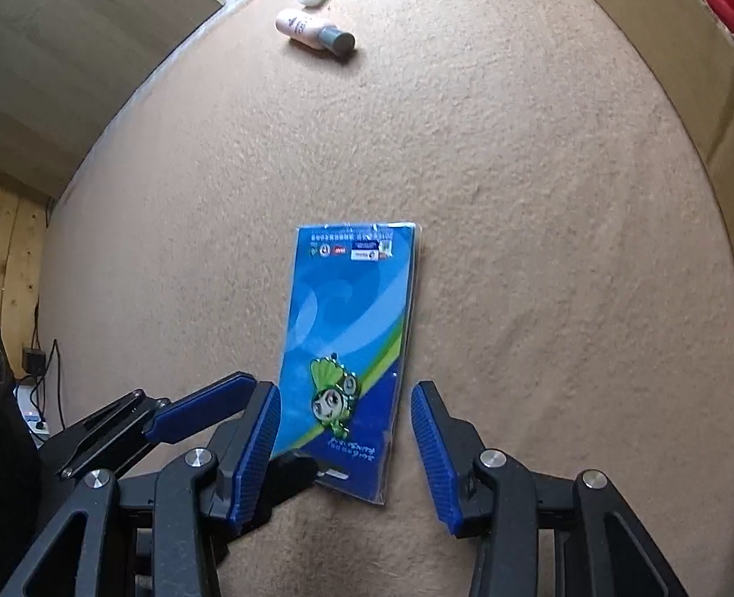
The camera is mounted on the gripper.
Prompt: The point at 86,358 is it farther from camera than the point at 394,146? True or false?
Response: True.

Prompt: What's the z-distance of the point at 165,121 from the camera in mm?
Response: 271 millimeters.

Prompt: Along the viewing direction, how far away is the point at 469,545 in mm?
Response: 109 millimeters.

